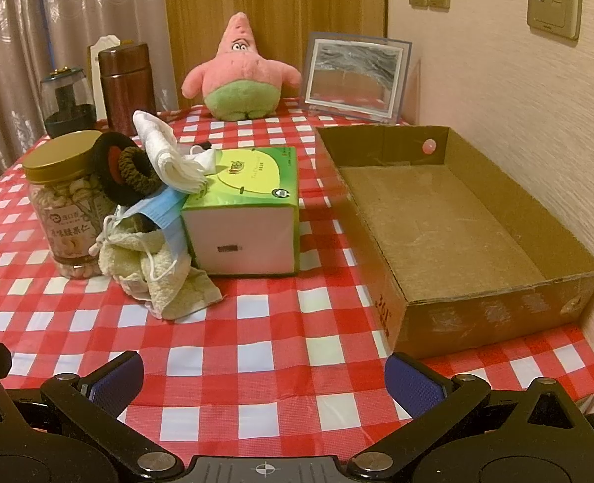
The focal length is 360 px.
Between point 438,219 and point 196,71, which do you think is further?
point 196,71

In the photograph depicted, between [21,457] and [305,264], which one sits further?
[305,264]

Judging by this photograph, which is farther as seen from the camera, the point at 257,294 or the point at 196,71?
the point at 196,71

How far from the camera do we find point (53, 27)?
1.27m

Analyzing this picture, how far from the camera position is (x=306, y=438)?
22.0cm

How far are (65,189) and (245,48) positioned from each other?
1.818ft

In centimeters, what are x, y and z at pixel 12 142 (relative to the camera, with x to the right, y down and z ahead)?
(-158.9, -59.9, 159.0)

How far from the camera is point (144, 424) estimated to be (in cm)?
22.2

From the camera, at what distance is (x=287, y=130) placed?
677 mm

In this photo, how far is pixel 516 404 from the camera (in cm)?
6.9

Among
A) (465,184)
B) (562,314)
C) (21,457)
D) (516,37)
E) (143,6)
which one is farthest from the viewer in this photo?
(143,6)

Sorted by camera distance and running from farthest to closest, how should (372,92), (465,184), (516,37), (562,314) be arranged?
(372,92) → (465,184) → (516,37) → (562,314)

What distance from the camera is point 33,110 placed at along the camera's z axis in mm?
1500

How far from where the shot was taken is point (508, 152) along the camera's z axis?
1.357ft

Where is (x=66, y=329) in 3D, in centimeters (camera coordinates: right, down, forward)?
(-21.7, 8.1, 29.3)

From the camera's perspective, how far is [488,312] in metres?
0.25

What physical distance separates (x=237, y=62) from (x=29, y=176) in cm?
49.5

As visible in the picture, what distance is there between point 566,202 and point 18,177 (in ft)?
2.86

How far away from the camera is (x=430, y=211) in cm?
44.3

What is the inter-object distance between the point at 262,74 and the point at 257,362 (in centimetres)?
59.5

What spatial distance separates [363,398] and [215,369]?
113 mm

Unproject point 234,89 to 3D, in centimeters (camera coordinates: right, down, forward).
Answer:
(-11.7, -29.8, 67.6)

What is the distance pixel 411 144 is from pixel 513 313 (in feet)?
1.11
